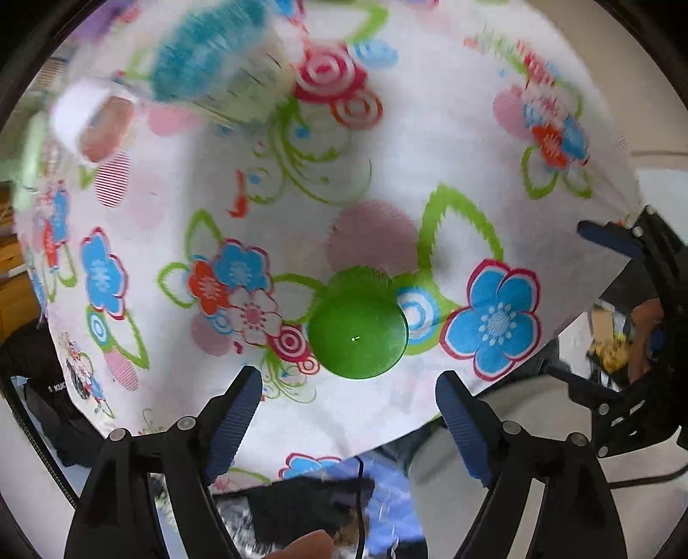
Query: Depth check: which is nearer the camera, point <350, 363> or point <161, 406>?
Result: Point <350, 363>
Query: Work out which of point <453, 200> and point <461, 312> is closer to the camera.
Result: Point <453, 200>
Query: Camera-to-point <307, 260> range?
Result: About 0.163 m
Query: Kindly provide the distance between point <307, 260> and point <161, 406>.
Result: About 0.233 m
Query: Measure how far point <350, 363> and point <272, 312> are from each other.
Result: About 0.072 m
